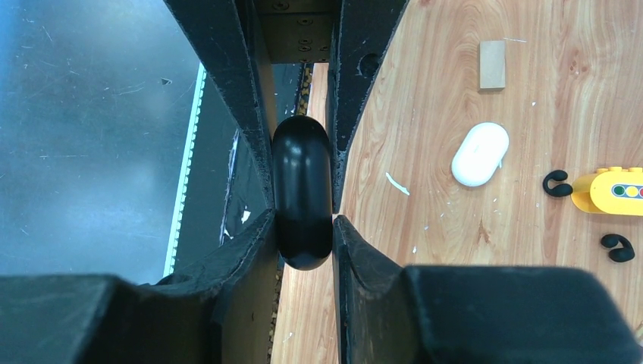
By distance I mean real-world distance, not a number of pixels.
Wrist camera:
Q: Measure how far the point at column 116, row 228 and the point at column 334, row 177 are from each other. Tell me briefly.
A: Around 372 millimeters.
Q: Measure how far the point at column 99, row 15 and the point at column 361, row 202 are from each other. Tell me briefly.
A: Around 424 millimeters.
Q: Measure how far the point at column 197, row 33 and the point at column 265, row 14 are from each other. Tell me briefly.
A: Around 32 millimeters.
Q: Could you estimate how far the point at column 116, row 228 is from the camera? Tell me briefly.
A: I'd estimate 403 millimeters.
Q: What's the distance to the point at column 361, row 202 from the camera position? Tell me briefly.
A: About 356 millimeters.
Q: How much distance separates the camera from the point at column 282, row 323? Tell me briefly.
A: I'd say 361 millimeters.
